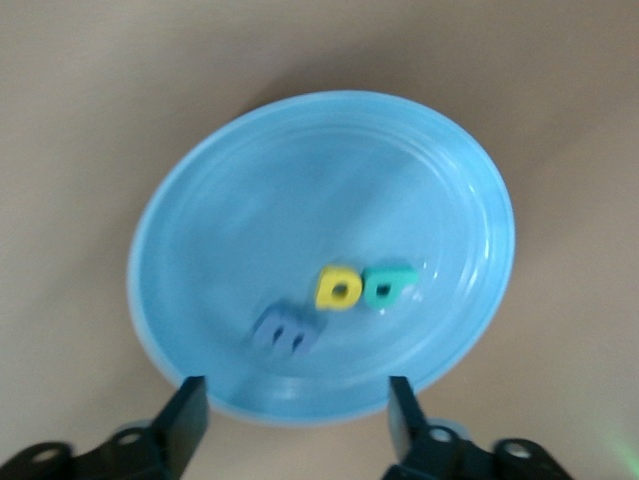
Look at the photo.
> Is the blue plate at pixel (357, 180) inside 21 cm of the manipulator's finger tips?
Yes
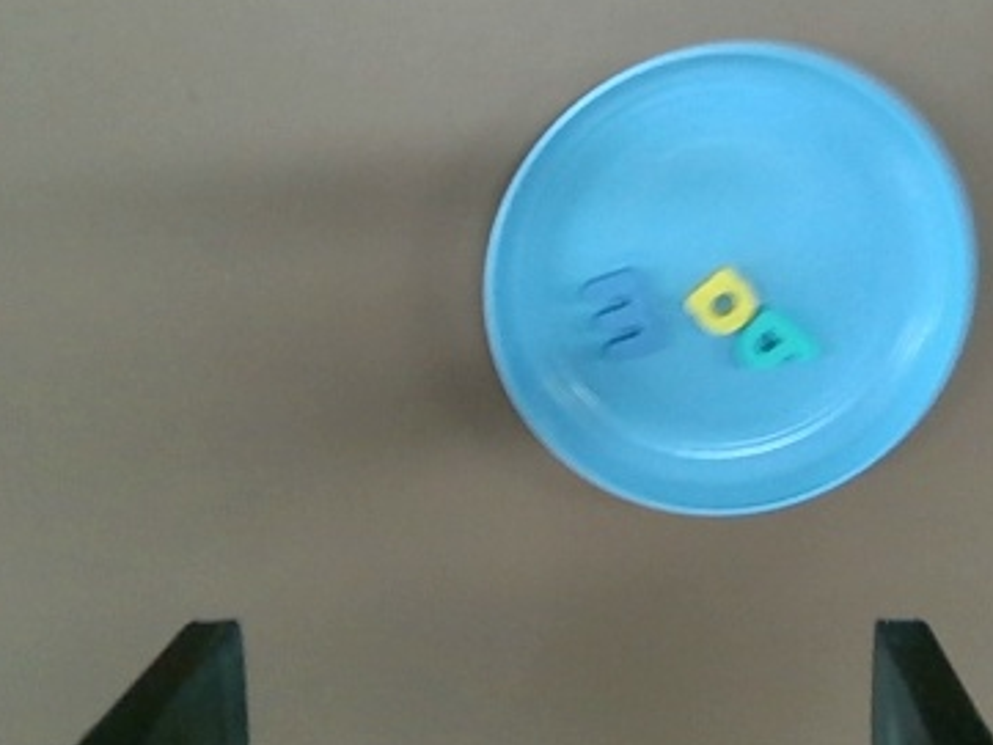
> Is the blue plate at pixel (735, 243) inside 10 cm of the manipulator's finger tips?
No
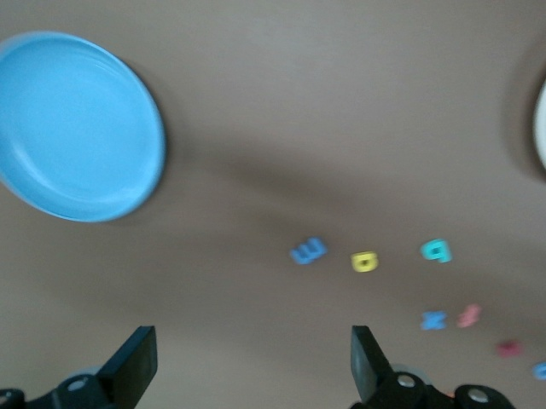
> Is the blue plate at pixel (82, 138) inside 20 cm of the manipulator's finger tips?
No
